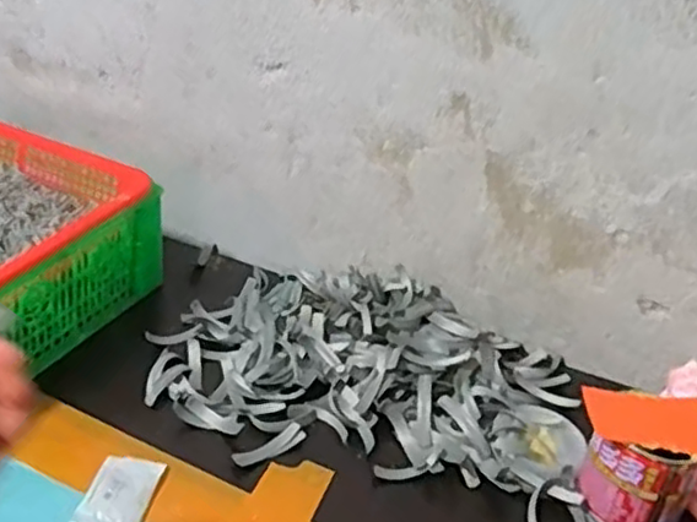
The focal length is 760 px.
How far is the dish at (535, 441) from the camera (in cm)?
54.2
